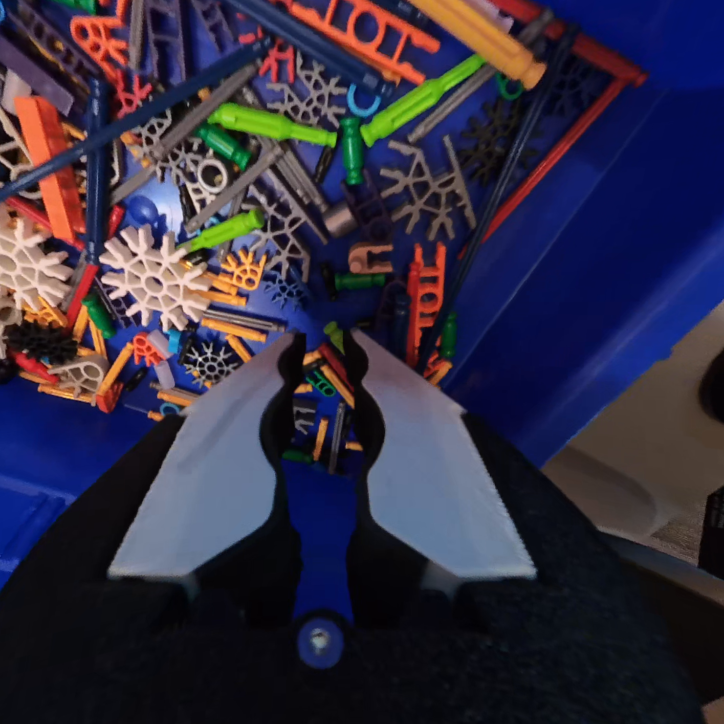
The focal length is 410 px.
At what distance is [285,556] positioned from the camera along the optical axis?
0.07 metres

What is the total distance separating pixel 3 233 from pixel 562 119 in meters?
0.17

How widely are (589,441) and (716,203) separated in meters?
0.13

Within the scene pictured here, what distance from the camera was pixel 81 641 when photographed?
1.98 inches

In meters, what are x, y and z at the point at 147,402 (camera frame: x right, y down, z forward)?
(-0.099, 0.020, 0.179)

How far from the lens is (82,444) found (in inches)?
6.23

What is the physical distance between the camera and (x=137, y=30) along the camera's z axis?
10.8 cm

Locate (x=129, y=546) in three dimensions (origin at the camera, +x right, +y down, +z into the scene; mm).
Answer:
(-38, 30, 62)

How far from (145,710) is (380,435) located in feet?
0.20

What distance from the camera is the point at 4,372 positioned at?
0.16 m

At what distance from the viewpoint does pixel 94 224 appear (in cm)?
12.8

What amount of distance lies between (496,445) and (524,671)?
0.04 meters

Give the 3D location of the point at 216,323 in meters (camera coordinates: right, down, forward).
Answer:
(-0.057, -0.014, 0.155)

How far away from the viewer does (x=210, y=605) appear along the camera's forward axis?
5.5 centimetres

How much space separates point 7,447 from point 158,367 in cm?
6.2

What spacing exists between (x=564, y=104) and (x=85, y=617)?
15.5 cm

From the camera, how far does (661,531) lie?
106.4 cm

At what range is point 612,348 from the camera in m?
0.11
